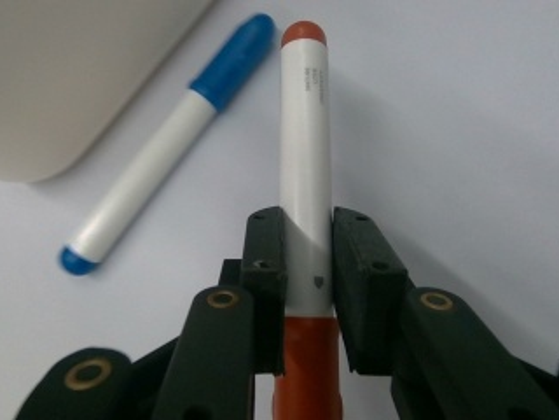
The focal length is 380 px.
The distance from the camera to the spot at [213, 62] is 16.1 centimetres.
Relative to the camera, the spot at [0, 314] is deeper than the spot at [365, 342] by 8.8 centimetres.
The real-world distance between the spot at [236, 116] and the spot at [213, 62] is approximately 2.4 centimetres.
